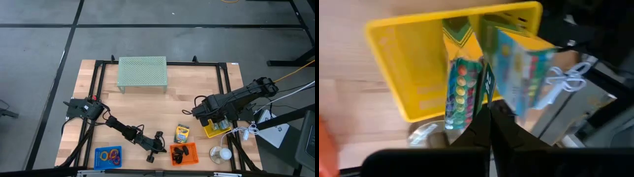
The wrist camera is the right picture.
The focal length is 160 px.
**Question:** I'm trying to figure out if the spot at pixel (386, 13) or the yellow bin at pixel (412, 78) is closer to the camera. Which?
**Answer:** The spot at pixel (386, 13) is closer to the camera.

**Question:** Depth comparison between the spot at pixel (539, 116) and the spot at pixel (508, 77): which is farther?
**Answer:** I think the spot at pixel (539, 116).

**Question:** Quick one: depth of the spot at pixel (371, 109)?
**Answer:** Approximately 21.9 centimetres.

